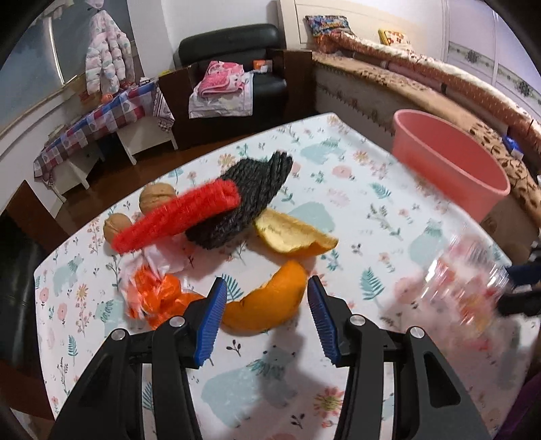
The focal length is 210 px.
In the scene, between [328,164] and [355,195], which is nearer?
[355,195]

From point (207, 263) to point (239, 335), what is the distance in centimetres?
6.3

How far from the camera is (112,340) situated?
5.6 centimetres

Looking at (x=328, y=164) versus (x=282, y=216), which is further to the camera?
(x=328, y=164)

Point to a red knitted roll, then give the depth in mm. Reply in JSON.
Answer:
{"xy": [179, 215], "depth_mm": 112}

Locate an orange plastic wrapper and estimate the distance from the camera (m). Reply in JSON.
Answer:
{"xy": [154, 298], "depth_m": 0.102}

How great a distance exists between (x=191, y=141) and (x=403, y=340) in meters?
1.405

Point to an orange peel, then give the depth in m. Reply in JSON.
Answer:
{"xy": [266, 304], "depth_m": 0.114}

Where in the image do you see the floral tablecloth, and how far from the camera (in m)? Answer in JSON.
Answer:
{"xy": [355, 209], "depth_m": 0.181}

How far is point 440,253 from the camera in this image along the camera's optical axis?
141mm

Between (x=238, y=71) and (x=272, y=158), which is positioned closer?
(x=272, y=158)

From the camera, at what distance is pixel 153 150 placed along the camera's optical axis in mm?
1328

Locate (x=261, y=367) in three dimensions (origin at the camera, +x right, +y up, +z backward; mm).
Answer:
(-4, -86, -109)

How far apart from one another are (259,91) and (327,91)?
39.2 centimetres

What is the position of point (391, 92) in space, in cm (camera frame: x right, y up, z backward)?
(44.8, 50.1, -54.4)

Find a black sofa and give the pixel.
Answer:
(233, 50)

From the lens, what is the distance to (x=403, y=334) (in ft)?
0.219

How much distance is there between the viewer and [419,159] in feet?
0.624

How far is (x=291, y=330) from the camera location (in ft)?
0.406

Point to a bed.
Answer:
(439, 88)

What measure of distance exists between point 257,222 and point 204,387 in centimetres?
12.5

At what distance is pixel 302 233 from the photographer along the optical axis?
0.157 meters

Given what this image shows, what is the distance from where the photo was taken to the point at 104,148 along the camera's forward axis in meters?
1.370
